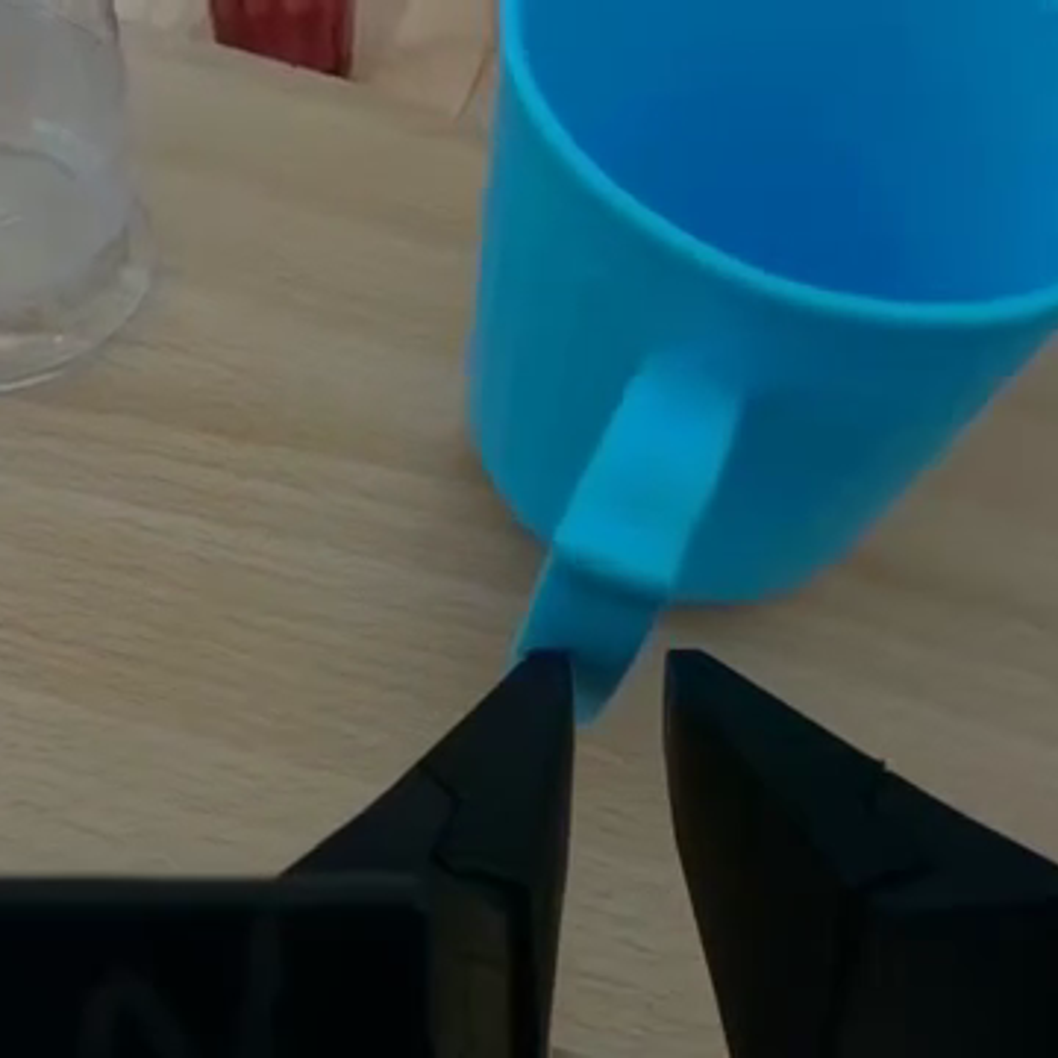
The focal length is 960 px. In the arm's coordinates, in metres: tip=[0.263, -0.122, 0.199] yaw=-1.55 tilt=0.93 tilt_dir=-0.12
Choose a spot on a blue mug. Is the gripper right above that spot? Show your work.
Blue mug: at (827, 189)
Going straight down, the gripper lands at: (623, 704)
Gap right in the picture ≈ 0.043 m
Gap up in the picture ≈ 0.102 m
Picture right, in the arm's axes = (cos(yaw), sin(yaw)) = (cos(-1.55), sin(-1.55)) = (0.021, -1.000)
Picture up, in the arm's axes = (-sin(yaw), cos(yaw)) = (1.000, 0.021)
Move = gap right × picture right + gap up × picture up = 0.043 × (0.021, -1.000) + 0.102 × (1.000, 0.021) = (0.103, -0.041) m
New position = tip + move = (0.263, -0.122) + (0.103, -0.041) = (0.366, -0.163) m
Distance to move = √(0.103² + (-0.041)²) = 0.111 m
Lined up (within 0.02 m)? 0.111 ≥ 0.02, so no
